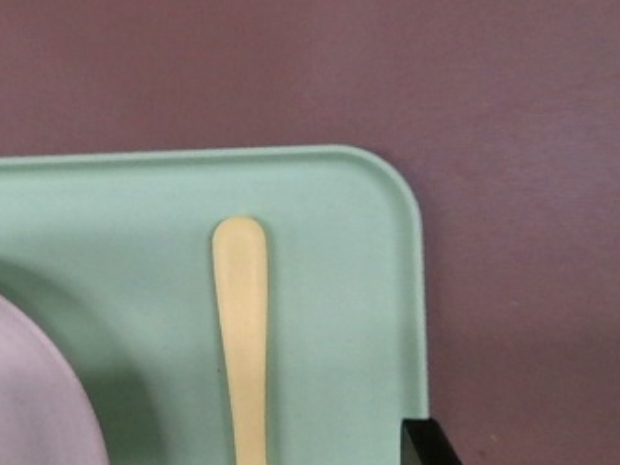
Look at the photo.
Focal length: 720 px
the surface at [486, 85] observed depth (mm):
303
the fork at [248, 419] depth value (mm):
304
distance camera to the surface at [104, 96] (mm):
305
